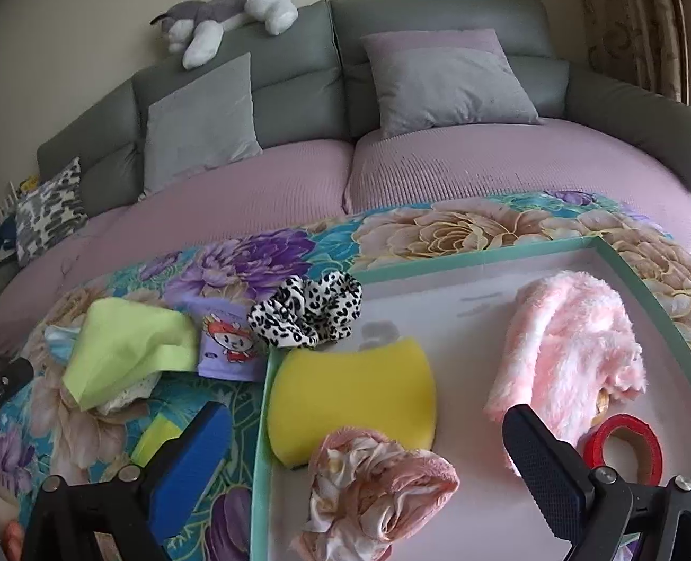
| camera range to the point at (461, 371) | 20 centimetres |
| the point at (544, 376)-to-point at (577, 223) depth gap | 17 centimetres |
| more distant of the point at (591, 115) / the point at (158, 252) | the point at (591, 115) |
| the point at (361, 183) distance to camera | 56 centimetres |
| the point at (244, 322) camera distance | 28 centimetres |
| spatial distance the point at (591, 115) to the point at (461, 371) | 99 centimetres |
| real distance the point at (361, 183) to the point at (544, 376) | 49 centimetres |
